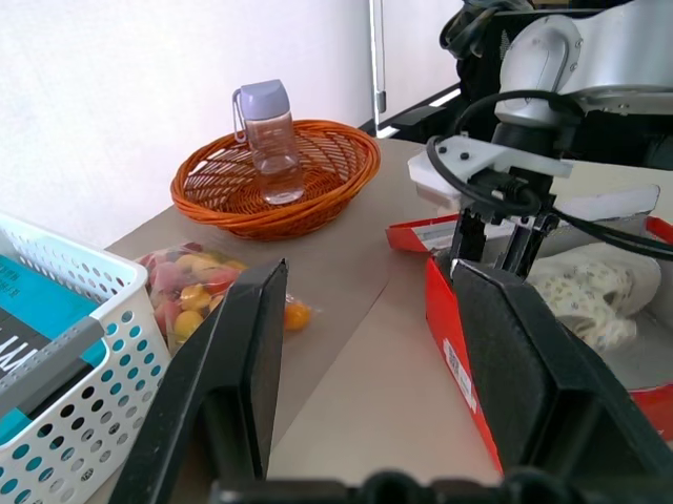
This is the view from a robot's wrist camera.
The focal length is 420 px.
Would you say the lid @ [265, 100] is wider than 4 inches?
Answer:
No.
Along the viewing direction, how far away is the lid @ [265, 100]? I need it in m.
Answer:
0.419 meters.
